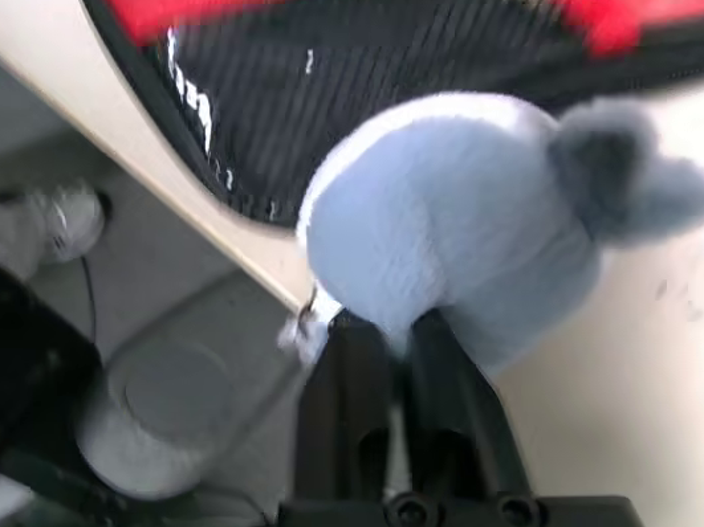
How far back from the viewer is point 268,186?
0.20 m

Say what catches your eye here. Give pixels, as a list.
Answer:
- small grey round soft pouch (448, 241)

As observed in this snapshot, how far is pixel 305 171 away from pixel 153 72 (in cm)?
6.8

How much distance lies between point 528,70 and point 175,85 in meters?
0.13

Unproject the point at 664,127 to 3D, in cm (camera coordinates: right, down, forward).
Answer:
(12.2, -5.3, 20.1)

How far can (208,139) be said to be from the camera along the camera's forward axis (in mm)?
204

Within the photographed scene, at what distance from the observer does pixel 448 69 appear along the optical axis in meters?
0.20

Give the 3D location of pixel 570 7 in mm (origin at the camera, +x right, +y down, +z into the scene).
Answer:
(81, -96, 194)

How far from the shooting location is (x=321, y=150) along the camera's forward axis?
0.20 m

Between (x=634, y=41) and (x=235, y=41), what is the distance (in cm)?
14.9

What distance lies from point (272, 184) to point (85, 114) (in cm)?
8.0

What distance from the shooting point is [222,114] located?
0.20 metres

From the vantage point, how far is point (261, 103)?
0.654 feet

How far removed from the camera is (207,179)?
0.21 meters

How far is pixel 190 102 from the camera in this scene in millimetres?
201
